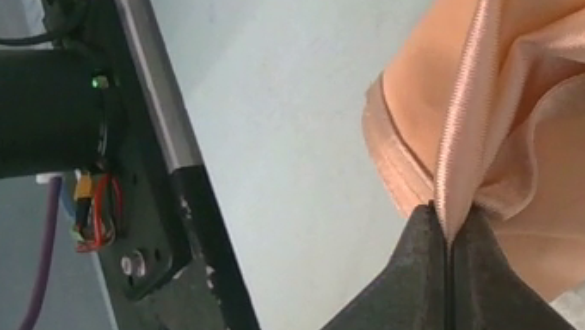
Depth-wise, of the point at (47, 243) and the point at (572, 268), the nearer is the point at (572, 268).
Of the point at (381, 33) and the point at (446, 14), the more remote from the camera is the point at (381, 33).
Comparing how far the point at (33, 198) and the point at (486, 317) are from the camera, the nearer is the point at (486, 317).
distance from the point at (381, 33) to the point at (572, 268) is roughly 10.5 centimetres
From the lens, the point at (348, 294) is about 27.4 centimetres away.
